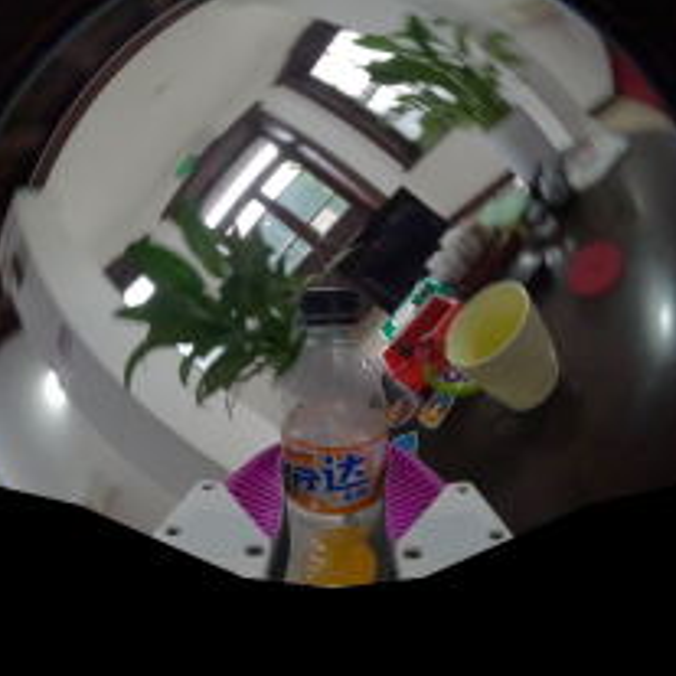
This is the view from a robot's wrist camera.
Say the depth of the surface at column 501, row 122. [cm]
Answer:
38 cm
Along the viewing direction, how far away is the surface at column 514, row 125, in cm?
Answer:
37 cm
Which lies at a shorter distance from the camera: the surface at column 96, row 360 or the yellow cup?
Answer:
the yellow cup
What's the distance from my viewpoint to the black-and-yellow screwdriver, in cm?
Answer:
not found
